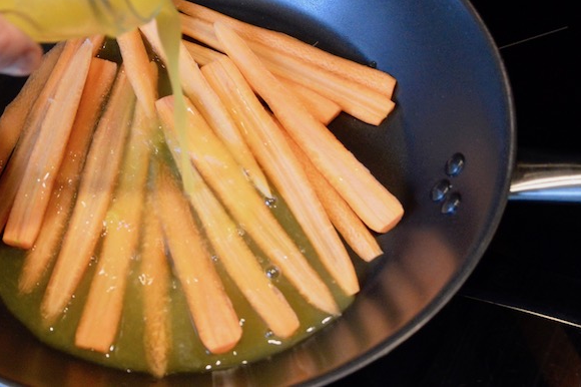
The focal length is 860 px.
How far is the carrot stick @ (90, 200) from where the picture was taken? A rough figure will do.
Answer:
37 centimeters
